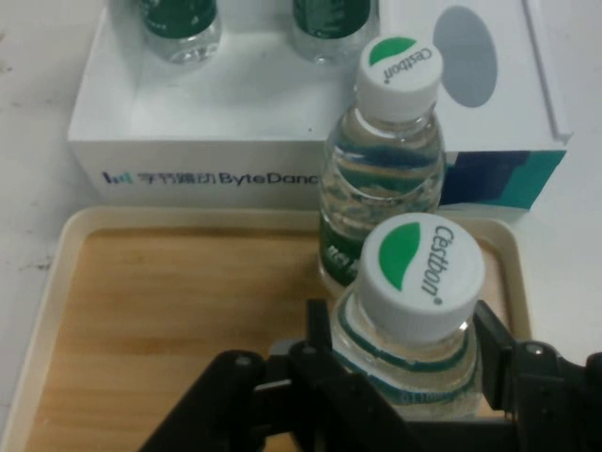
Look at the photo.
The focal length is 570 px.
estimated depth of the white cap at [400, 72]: 214 millimeters
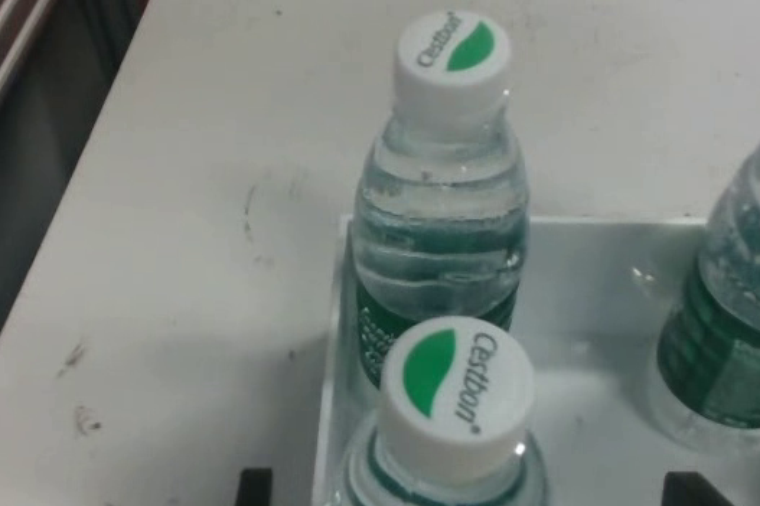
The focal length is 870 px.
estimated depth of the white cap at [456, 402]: 178 millimeters
